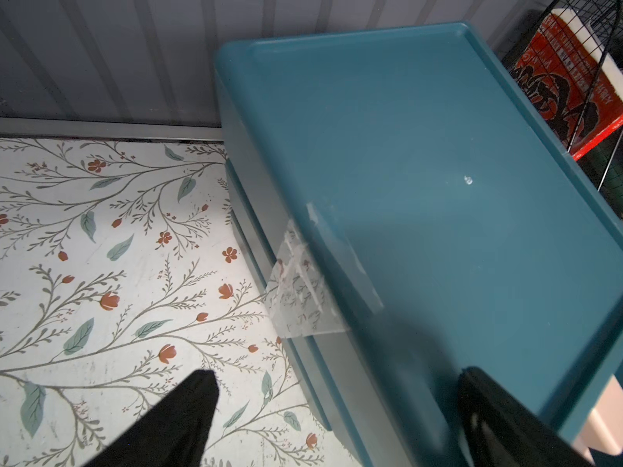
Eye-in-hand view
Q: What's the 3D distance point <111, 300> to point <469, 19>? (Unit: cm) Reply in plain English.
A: The actual distance between point <111, 300> and point <469, 19> is close to 49.1cm.
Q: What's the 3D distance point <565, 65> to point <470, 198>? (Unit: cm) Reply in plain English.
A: The actual distance between point <565, 65> and point <470, 198> is close to 29.0cm.
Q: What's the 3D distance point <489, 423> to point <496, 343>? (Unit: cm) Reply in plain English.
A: The actual distance between point <489, 423> and point <496, 343> is close to 3.5cm.
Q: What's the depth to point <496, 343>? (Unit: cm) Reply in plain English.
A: The z-distance from the camera to point <496, 343> is 9.8cm.
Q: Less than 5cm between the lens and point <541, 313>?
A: No.
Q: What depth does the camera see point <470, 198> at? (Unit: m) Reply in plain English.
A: Point <470, 198> is at a depth of 0.124m.
